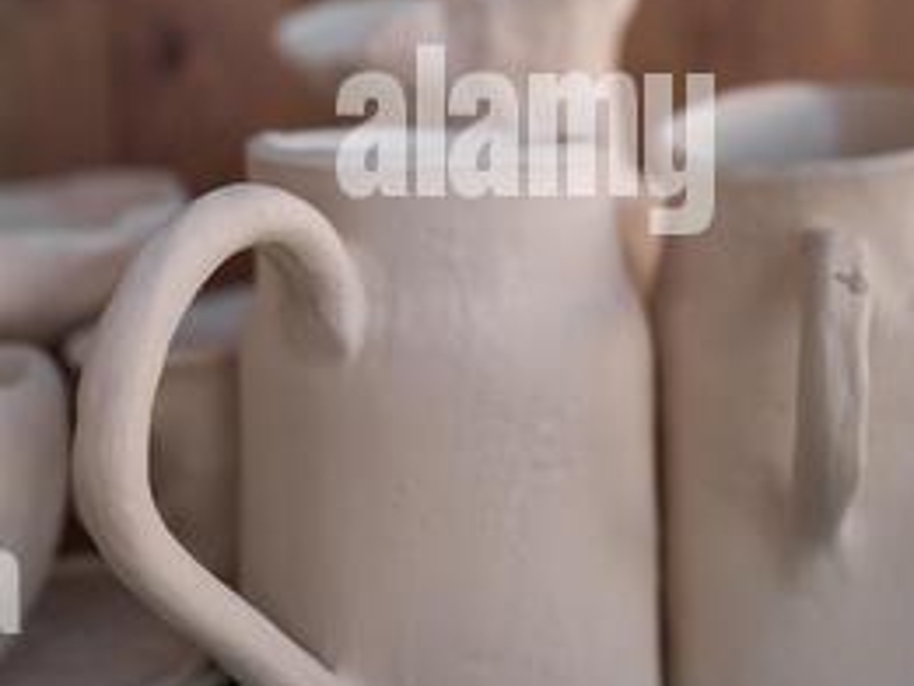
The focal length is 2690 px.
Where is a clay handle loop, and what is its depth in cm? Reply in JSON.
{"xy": [131, 428], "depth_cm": 73.2}
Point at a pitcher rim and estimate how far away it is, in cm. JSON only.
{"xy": [845, 162], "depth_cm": 81.9}
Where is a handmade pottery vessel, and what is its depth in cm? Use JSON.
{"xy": [411, 484], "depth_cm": 78.3}
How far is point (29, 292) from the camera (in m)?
0.889
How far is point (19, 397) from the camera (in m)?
0.836
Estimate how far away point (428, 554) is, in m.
0.783
